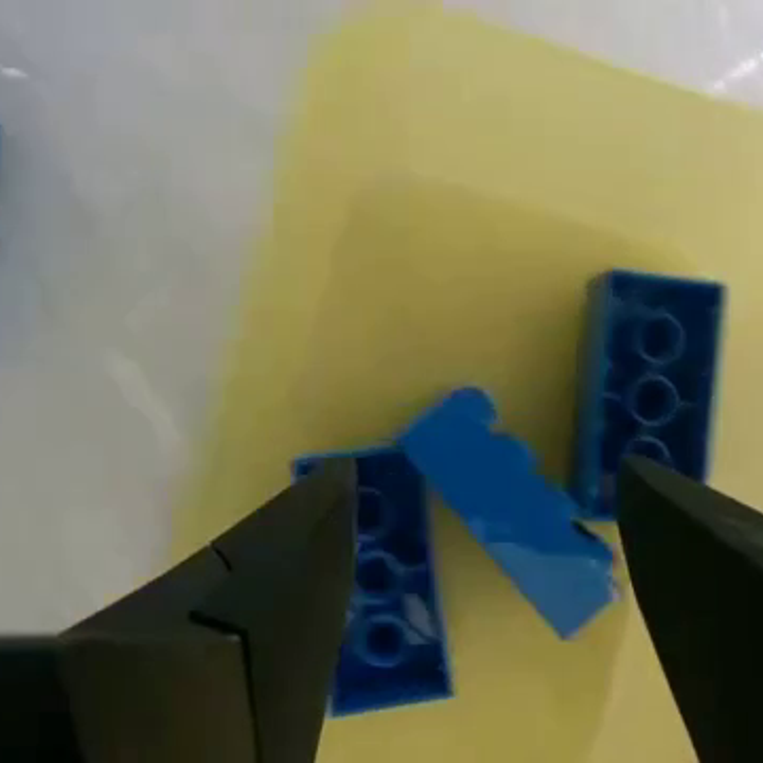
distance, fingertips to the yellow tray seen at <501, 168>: 11.8 cm
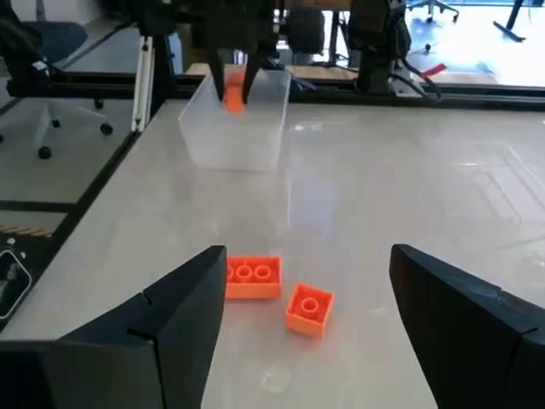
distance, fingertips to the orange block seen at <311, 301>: 19.7 cm
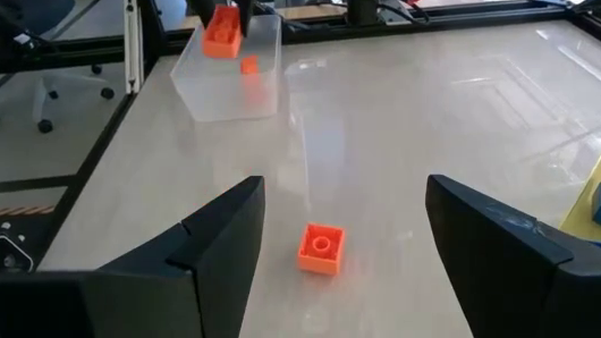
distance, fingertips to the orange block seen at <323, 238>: 19.8 cm
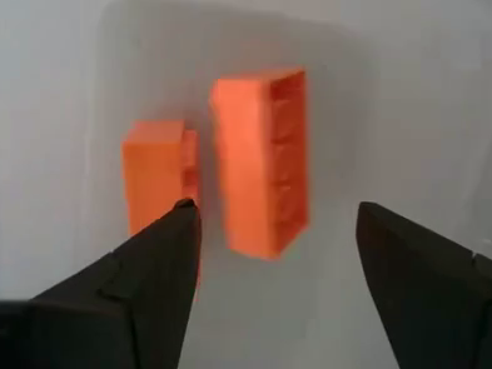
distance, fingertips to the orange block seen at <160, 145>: 4.0 cm
